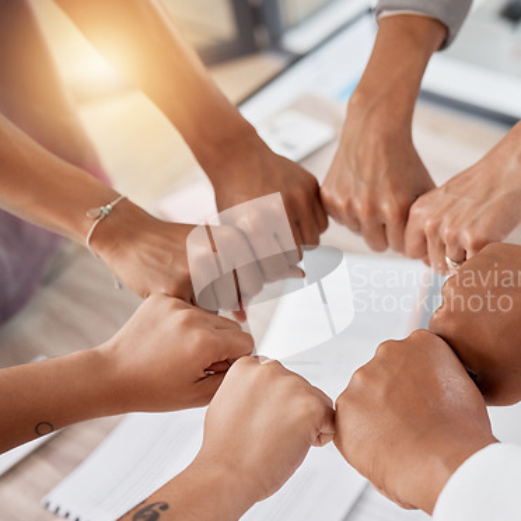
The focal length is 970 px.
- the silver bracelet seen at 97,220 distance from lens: 71 cm
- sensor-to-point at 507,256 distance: 64 cm
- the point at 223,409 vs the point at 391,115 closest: the point at 223,409
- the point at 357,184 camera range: 74 cm
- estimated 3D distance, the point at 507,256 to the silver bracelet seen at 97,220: 30 cm
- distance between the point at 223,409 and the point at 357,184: 22 cm
